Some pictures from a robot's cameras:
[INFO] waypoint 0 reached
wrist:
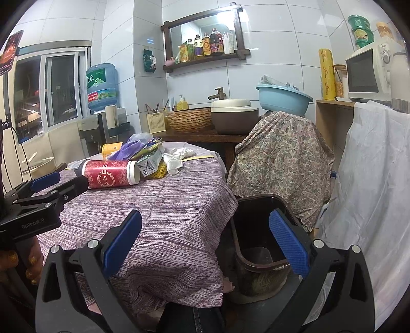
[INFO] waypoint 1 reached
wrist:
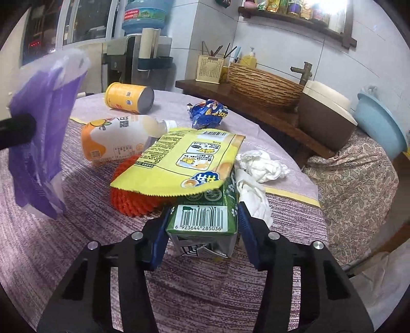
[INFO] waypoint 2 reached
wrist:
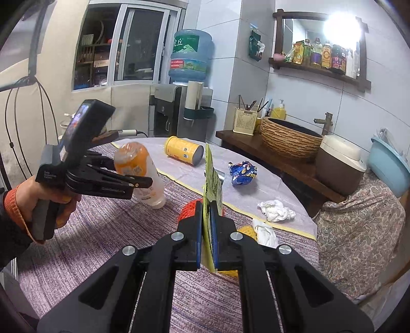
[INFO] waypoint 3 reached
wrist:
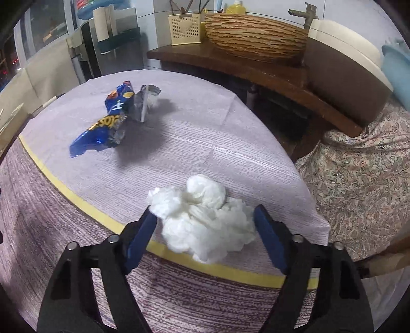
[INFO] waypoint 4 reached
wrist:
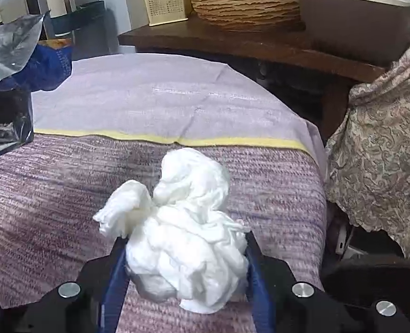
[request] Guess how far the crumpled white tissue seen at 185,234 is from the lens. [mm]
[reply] 105 millimetres or so.
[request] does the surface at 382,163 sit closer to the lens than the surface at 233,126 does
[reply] no
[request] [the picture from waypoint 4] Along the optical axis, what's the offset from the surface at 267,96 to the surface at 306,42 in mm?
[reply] 199 millimetres, approximately.
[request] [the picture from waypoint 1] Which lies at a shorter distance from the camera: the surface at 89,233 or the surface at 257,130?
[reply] The nearer one is the surface at 89,233.
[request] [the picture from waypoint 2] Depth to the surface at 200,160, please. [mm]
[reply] 518 millimetres, roughly.
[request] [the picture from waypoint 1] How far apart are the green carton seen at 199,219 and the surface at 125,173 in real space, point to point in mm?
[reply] Best guess: 75 millimetres.
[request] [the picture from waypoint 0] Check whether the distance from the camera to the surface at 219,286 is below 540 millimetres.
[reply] yes
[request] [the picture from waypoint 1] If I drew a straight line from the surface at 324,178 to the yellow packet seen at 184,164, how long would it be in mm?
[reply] Somewhere around 554 millimetres.
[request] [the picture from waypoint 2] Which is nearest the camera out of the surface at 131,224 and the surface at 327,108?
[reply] The surface at 131,224 is closer.
